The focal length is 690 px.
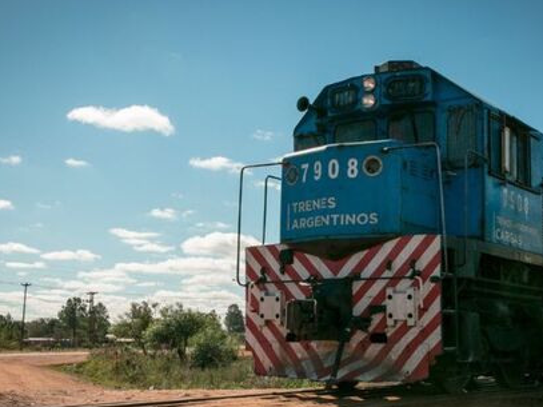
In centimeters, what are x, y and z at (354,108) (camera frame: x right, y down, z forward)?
(111, -127, 925)

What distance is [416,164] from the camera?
27.0 ft

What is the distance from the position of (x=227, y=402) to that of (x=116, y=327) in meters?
30.5

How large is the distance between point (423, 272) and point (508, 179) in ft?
7.58

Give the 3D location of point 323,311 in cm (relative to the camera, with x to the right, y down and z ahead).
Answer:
(59, 122, 783)

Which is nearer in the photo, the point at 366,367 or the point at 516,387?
the point at 366,367

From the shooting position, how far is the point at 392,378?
740 cm

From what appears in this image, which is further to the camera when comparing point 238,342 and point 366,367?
point 238,342

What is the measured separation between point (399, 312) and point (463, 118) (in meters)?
2.66

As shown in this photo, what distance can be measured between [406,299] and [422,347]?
1.76 feet

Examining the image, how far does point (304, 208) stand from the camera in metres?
8.30

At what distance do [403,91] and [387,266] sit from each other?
249 centimetres

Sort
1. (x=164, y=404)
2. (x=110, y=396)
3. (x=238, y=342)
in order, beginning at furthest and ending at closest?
(x=238, y=342) → (x=110, y=396) → (x=164, y=404)

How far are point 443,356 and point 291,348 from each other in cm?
179

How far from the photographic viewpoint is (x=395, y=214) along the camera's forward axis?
7.82 m

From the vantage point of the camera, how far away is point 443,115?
861cm

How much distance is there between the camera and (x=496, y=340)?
849 cm

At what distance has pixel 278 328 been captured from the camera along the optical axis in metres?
8.40

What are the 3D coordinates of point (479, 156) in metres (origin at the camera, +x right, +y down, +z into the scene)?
(2.51, -0.56, 8.26)

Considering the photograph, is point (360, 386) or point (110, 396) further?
point (360, 386)

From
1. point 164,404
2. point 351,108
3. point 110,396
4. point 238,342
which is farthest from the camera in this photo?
point 238,342

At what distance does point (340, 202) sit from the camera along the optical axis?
7998 mm

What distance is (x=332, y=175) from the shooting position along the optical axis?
8.08 m
